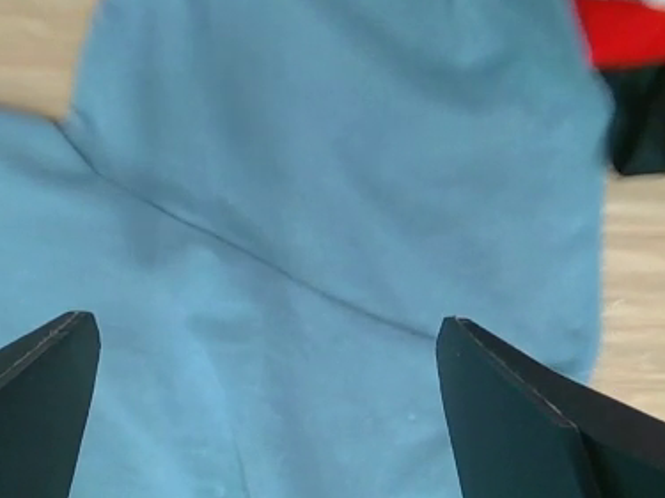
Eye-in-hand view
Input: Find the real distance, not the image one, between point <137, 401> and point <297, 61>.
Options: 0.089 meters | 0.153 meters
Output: 0.153 meters
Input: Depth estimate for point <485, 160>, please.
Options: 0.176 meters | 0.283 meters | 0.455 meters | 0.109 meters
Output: 0.283 meters
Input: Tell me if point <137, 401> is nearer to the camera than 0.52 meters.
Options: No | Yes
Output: Yes
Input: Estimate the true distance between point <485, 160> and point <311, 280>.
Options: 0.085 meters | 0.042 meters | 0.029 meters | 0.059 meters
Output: 0.085 meters
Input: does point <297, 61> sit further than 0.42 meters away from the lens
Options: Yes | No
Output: No
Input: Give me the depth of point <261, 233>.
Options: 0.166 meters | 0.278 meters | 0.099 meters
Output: 0.278 meters
